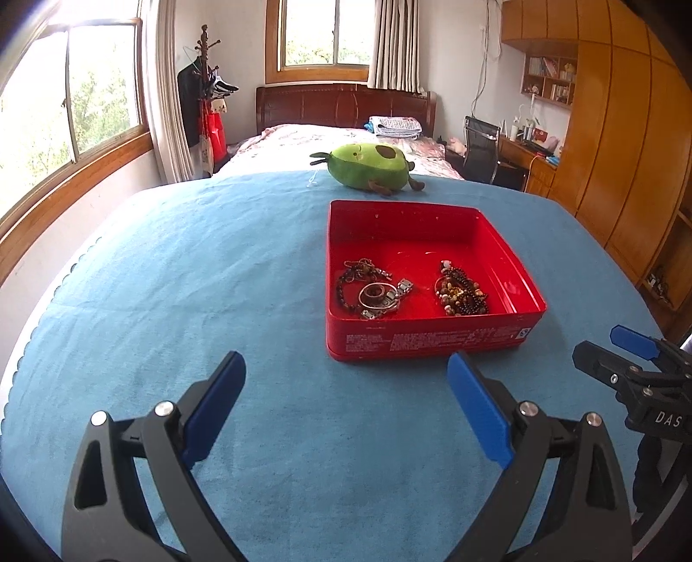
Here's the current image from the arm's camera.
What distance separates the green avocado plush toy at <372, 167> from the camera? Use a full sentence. From the viewpoint of this photo, the green avocado plush toy at <372, 167> is 52.2 centimetres away.
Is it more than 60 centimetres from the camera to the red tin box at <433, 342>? No
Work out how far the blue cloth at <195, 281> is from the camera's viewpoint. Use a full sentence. Along the camera's viewing axis, the blue cloth at <195, 281> is 34.7 centimetres out.
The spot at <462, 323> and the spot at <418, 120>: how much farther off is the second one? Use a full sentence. Taking the spot at <462, 323> as the reference, the spot at <418, 120> is farther away by 205.0 centimetres.
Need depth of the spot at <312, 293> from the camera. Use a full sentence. The distance between the camera and the spot at <312, 293> comes out to 33.9 centimetres.
